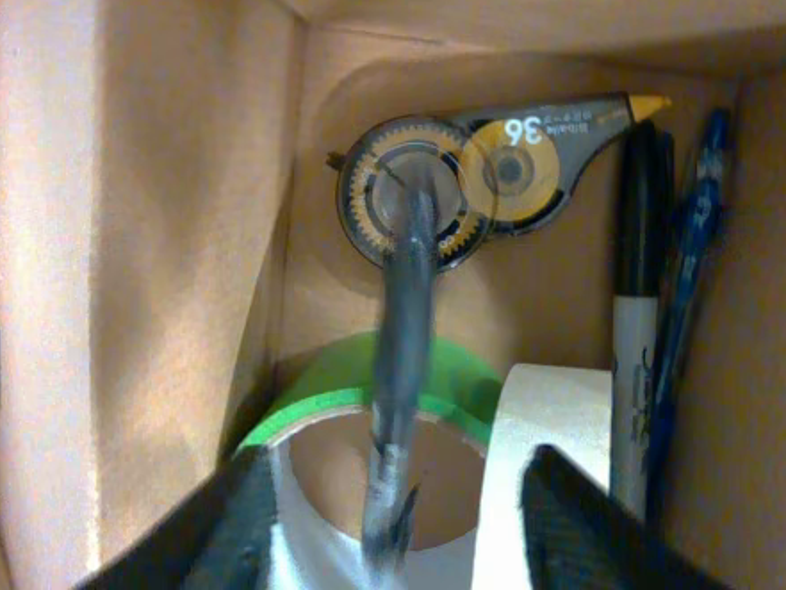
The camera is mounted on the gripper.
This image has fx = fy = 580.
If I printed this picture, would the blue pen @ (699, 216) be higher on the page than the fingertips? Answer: Yes
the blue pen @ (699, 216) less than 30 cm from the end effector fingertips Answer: Yes
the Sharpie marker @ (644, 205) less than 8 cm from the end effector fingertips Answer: No
